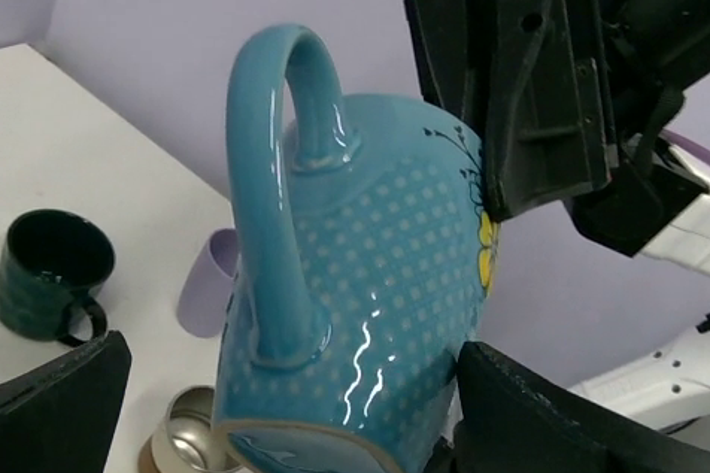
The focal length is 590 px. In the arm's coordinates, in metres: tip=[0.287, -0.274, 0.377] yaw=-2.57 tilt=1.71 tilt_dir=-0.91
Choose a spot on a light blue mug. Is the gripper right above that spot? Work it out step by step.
Light blue mug: at (367, 232)
Where the gripper would land: (290, 350)
Error right in the image: about 0.004 m
Error up in the image: about 0.017 m
Image right, in the arm's axes = (cos(yaw), sin(yaw)) = (cos(-2.57), sin(-2.57)) = (-0.841, -0.541)
Image up, in the arm's axes = (-sin(yaw), cos(yaw)) = (0.541, -0.841)
Move = error right * image right + error up * image up = 0.004 * (-0.841, -0.541) + 0.017 * (0.541, -0.841) = (0.006, -0.016) m
Goal = tip + move = (0.287, -0.274) + (0.006, -0.016) = (0.293, -0.290) m
Distance to move = sqrt(0.006^2 + (-0.016)^2) = 0.017 m
Lined up (within 0.02 m)? 0.017 < 0.02, so yes
